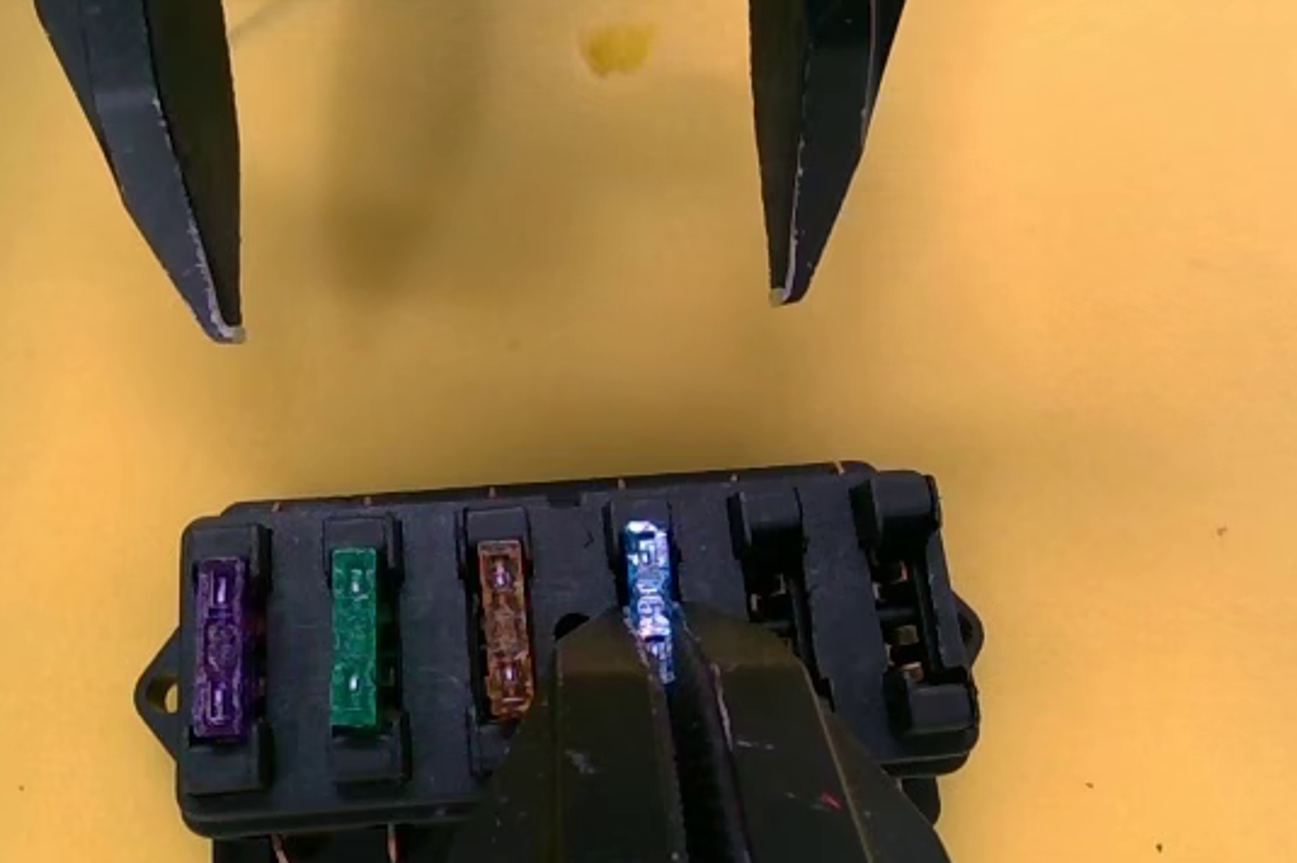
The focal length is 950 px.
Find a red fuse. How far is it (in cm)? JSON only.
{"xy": [503, 570], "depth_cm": 10.4}
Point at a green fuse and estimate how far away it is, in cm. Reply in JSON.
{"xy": [357, 597], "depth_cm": 10.2}
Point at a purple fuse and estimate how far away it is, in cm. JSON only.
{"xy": [221, 646], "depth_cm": 10.0}
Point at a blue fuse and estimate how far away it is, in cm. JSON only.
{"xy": [648, 558], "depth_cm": 10.7}
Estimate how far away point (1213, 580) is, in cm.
13.7
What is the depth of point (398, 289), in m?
0.15
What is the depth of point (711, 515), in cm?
11.0
